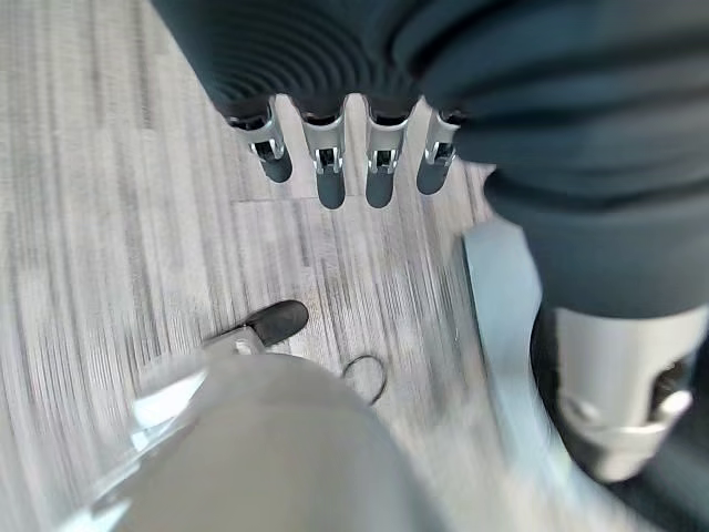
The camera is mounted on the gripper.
Say which is more distant from the camera: the point at 156,313 or the point at 491,144.
the point at 156,313
Compute the depth of the point at 98,187 in camera coordinates. Answer in meters.
0.53 metres
Taking 0.061 metres as the threshold, is the point at 585,331 beyond it from the camera? Yes or no?
yes
What's the depth to the point at 594,358? Answer in meters.
0.14 metres
How far does the point at 585,331 sit from the point at 98,187? Answer in meters.
0.65 metres
What is the direct line distance between the point at 264,346 and the point at 594,358? Answer in meters.
0.51 metres
depth from camera for the point at 147,166
Answer in meters.
0.55 metres
what is distance of the point at 264,346 to the camera
Answer in meters.
0.57 metres
